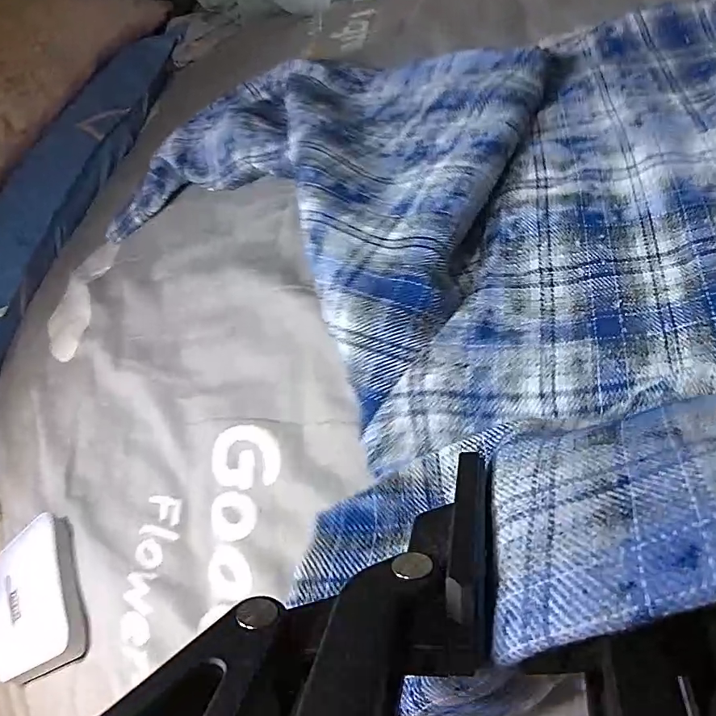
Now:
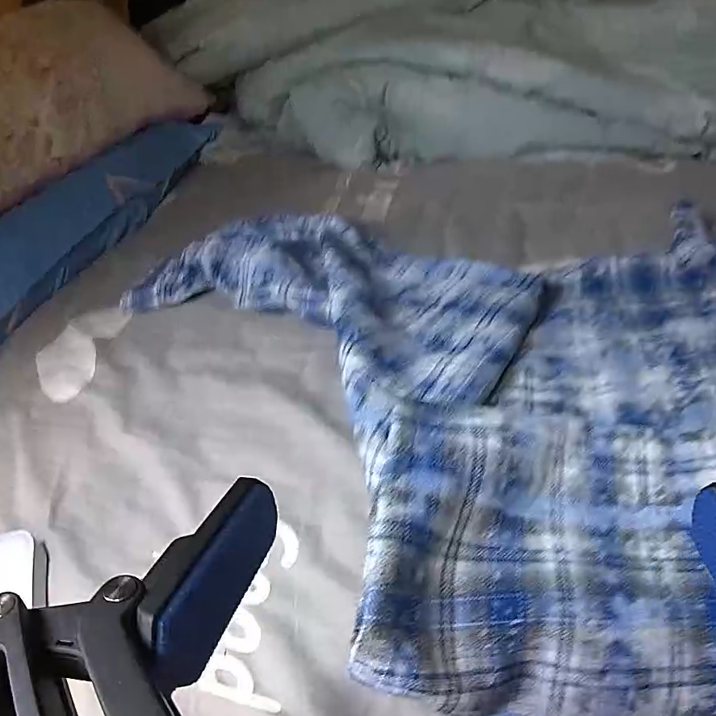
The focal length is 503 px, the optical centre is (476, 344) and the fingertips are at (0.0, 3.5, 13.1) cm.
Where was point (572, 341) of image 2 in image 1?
[594, 114]
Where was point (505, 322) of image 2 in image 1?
[499, 107]
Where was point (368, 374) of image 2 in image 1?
[324, 216]
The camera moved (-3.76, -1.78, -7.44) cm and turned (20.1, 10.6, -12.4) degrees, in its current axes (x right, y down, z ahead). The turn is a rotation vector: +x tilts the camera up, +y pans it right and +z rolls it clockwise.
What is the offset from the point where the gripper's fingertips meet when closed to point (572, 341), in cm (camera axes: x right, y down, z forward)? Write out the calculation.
Same point in image 1: (594, 114)
Lens distortion: too large to triangulate
Estimated depth ~ 35.1 cm
Right of the camera = (x - centre x) * depth / focal length = (572 - 476) * 35.1 / 503 = 6.7 cm
Down from the camera = (y - centre y) * depth / focal length = (341 - 344) * 35.1 / 503 = -0.2 cm
Offset = (right, down, depth) - fingertips = (6.7, -0.2, 35.1) - (0.0, 3.5, 13.1) = (6.7, -3.7, 22.0) cm
Between the fingers? no
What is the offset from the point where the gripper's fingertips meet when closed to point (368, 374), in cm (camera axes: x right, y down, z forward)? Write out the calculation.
Same point in image 1: (324, 216)
Lens distortion: small
Corrected for the turn = (324, 216) rotated by (-20.1, -10.6, 12.4) degrees = (237, 351)
Parallax in x = 237 - 368 = -131 px
Pixels from centre = 237 - 476 = -239 px
Depth = (focal length * move right - pixels from centre * move ahead) / parallax = (503 * (-3.76) - (-239) * (-7.44)) / (-131) = (-1891.28 - 1778.16) / (-131) = -3669.44 / (-131) = 28.0 cm
Right of the camera = (x - centre x) * depth / focal length = (368 - 476) * 28.0 / 503 = -6.0 cm
Down from the camera = (y - centre y) * depth / focal length = (374 - 344) * 28.0 / 503 = 1.7 cm
Offset = (right, down, depth) - fingertips = (-6.0, 1.7, 28.0) - (0.0, 3.5, 13.1) = (-6.0, -1.8, 14.9) cm
Between the fingers? no
